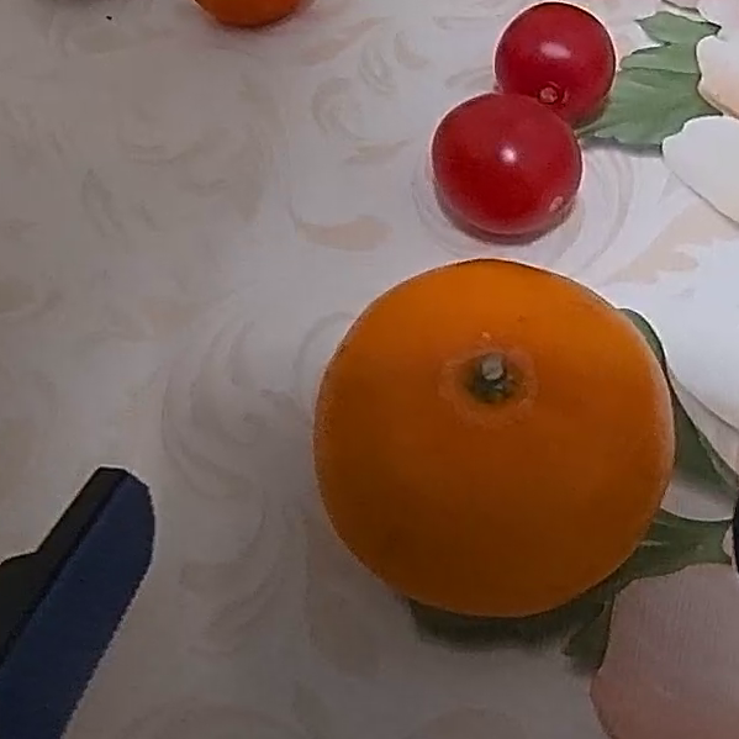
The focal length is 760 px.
How about the small orange fruit at (494, 425), does it exceed 3 centimeters across?
Yes
